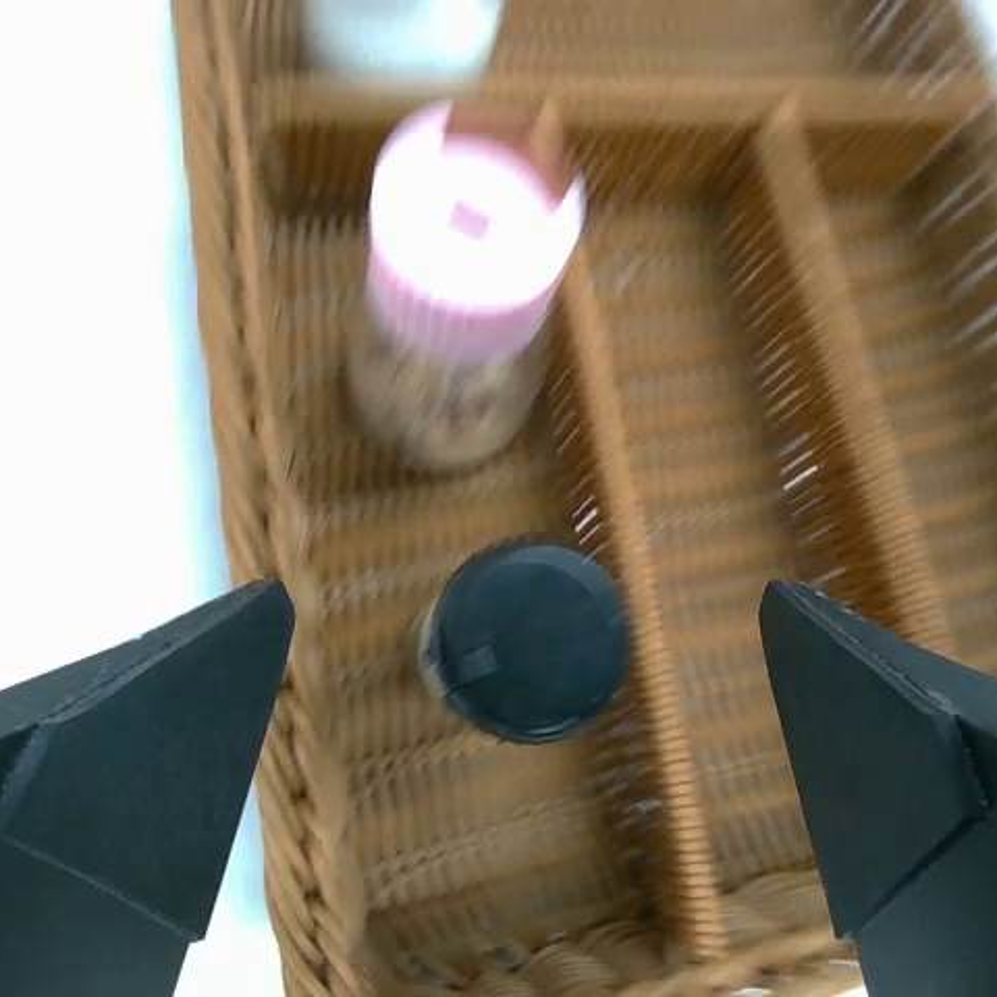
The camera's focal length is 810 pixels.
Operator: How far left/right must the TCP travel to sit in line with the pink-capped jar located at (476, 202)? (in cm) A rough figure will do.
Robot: Left: 1 cm
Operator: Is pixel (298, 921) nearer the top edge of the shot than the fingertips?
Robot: No
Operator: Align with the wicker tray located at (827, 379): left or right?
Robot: Right
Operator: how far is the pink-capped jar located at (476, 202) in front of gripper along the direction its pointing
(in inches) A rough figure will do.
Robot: 3 in
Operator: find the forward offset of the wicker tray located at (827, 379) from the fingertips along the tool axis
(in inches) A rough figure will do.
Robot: 5 in
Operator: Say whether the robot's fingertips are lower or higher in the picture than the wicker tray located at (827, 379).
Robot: Lower
